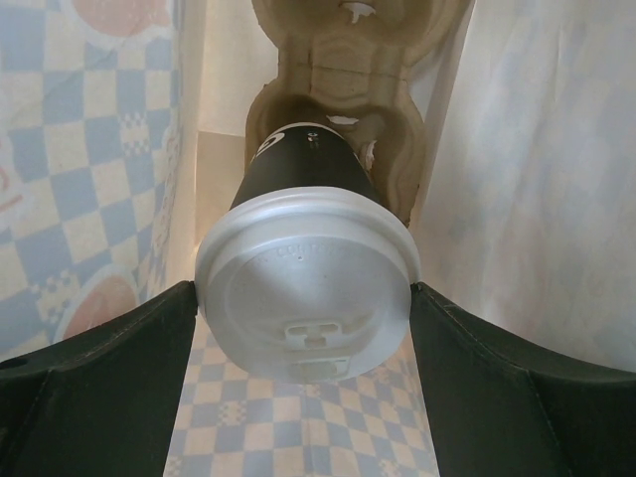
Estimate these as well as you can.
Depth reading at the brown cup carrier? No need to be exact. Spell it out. twenty-two centimetres
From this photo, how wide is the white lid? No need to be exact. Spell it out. eight centimetres
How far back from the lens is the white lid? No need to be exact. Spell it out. thirteen centimetres
